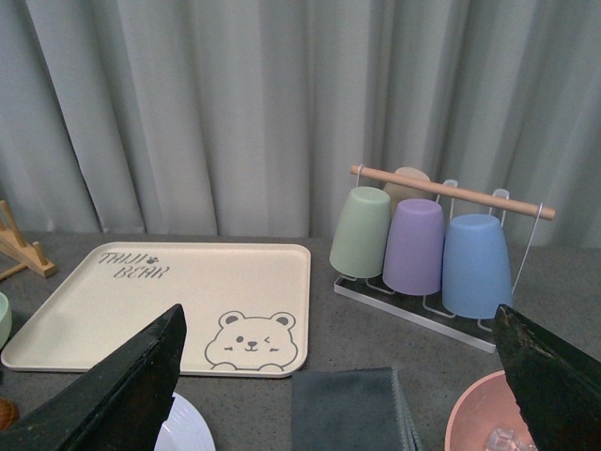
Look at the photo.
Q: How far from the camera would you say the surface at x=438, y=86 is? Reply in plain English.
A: The camera's distance to the surface at x=438, y=86 comes out to 0.575 meters.
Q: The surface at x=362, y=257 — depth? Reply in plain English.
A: The camera depth at the surface at x=362, y=257 is 0.488 meters.
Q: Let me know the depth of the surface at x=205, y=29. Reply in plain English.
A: Looking through the camera, the surface at x=205, y=29 is about 0.546 meters away.
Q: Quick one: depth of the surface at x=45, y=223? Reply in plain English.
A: Relative to the camera, the surface at x=45, y=223 sits at a depth of 0.736 meters.
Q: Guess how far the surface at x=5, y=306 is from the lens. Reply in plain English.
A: From where the picture was taken, the surface at x=5, y=306 is about 0.475 meters away.
